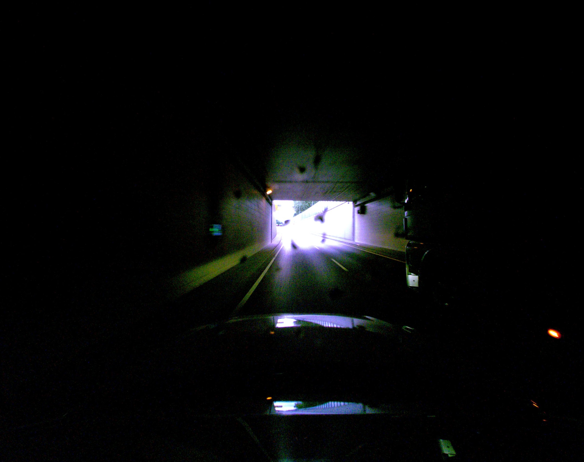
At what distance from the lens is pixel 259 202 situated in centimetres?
1450

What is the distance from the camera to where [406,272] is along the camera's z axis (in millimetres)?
4820

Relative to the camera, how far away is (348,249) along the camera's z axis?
16.8m

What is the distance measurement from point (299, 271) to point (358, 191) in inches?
470

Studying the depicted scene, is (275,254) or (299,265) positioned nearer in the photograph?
(299,265)

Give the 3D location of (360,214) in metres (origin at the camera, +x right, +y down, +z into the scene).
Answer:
(6.29, -1.46, 21.32)

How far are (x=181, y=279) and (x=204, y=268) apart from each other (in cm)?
107

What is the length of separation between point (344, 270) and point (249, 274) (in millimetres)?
3464

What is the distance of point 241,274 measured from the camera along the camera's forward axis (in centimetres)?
705

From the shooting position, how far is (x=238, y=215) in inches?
360

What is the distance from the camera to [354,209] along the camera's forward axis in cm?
2354

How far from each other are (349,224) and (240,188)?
64.0 ft

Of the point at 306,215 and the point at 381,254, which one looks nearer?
the point at 381,254

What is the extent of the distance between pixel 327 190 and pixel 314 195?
2.37 meters

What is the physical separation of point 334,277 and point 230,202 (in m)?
4.47

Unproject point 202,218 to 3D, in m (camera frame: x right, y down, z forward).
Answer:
(-2.38, -0.29, 5.56)

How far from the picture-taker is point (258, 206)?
14.0 metres

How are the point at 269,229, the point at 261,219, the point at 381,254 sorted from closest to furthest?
the point at 381,254 < the point at 261,219 < the point at 269,229

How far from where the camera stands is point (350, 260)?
10742mm

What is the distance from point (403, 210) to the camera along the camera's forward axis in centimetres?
471

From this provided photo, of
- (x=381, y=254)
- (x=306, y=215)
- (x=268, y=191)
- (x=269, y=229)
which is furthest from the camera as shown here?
(x=306, y=215)

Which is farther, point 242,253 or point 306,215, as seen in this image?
point 306,215

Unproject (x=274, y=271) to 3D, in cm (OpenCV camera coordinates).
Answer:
(-80, 154, 814)
